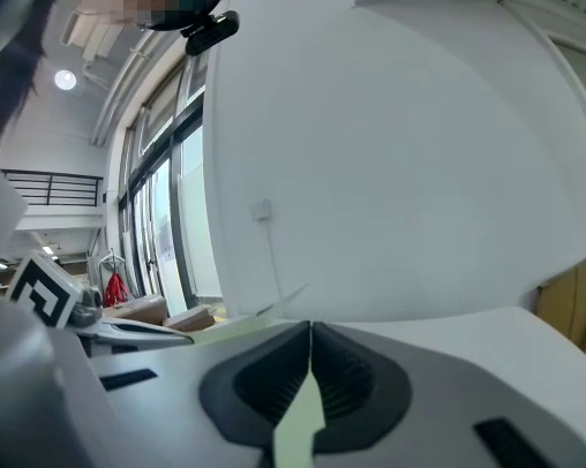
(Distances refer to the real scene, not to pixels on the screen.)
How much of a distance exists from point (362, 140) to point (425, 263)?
19.81 inches

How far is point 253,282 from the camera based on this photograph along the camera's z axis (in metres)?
0.83

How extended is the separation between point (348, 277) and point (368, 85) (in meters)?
0.79

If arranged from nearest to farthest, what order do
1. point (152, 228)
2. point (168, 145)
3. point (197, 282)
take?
point (197, 282) < point (168, 145) < point (152, 228)

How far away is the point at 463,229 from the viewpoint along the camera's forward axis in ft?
1.38

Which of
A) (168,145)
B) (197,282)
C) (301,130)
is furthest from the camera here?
(168,145)

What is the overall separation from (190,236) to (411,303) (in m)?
1.86

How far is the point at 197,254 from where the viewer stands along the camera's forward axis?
1602 mm

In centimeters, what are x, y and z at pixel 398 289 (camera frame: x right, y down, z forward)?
(36.5, 19.8, 52.4)

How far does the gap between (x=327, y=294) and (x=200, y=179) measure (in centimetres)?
156.5

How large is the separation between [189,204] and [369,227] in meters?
1.72

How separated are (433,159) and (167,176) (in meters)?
2.48

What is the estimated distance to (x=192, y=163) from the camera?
5.461ft

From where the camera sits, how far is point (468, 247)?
0.41 meters

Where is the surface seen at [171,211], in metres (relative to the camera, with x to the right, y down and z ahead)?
(-1.275, -0.234, 1.651)

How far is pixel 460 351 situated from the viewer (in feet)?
0.77

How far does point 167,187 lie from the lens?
1.85m

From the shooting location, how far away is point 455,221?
43.4 centimetres

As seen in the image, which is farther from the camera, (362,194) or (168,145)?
(168,145)

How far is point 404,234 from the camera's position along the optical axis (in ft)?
1.70

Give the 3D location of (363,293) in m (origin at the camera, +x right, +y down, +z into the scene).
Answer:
(0.257, 0.220, 0.584)

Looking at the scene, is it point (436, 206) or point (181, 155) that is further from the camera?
point (181, 155)

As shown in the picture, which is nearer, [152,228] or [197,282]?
[197,282]
